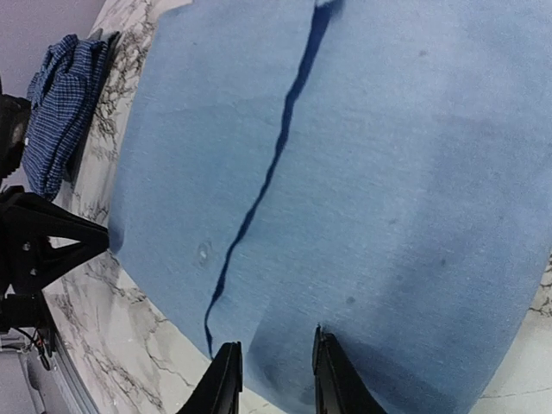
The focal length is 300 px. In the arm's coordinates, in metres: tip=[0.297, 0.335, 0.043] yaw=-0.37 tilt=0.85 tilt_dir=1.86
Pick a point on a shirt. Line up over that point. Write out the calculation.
Shirt: pixel (361, 172)
Spot straight below the gripper: (309, 337)
Error right in the image ~ 0.025 m
Error up in the image ~ 0.066 m
Image right, in the arm's axes = (cos(yaw), sin(yaw)) = (cos(-0.37), sin(-0.37)) = (0.932, -0.362)
Image up, in the arm's axes = (-sin(yaw), cos(yaw)) = (0.362, 0.932)
Move = error right * image right + error up * image up = 0.025 * (0.932, -0.362) + 0.066 * (0.362, 0.932) = (0.047, 0.052) m
Goal = tip + move = (0.297, 0.335) + (0.047, 0.052) = (0.344, 0.387) m
Length of the move = sqrt(0.047**2 + 0.052**2) = 0.070 m
Lined up to begin with (within 0.02 m)? 0.070 >= 0.02, so no
